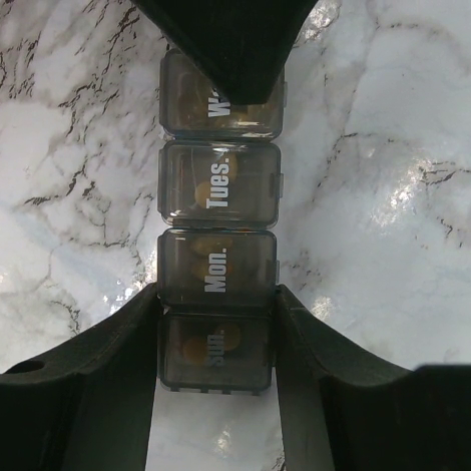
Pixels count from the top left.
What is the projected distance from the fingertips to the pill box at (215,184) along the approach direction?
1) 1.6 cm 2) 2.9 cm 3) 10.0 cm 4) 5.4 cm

1

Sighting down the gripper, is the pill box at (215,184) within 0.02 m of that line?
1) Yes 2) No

2

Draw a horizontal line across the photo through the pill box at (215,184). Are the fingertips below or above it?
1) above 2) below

2

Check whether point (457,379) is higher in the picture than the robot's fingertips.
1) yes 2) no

2

